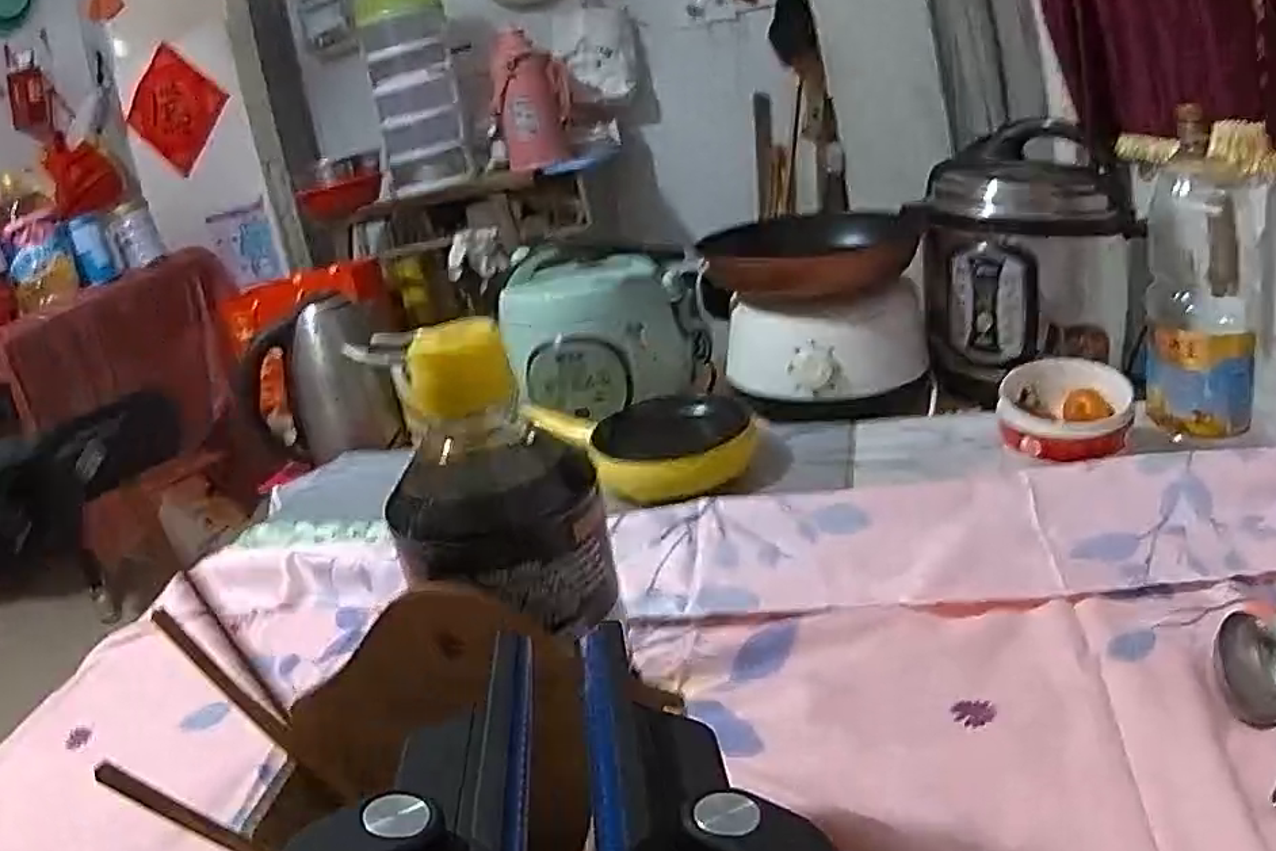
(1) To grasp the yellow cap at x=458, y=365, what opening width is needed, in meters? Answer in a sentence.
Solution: To grasp the yellow cap at x=458, y=365, the gripper must open about 0.033 m.
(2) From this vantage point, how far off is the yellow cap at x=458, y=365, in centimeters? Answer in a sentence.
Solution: The yellow cap at x=458, y=365 lies at roughly 26.3 cm from the camera.
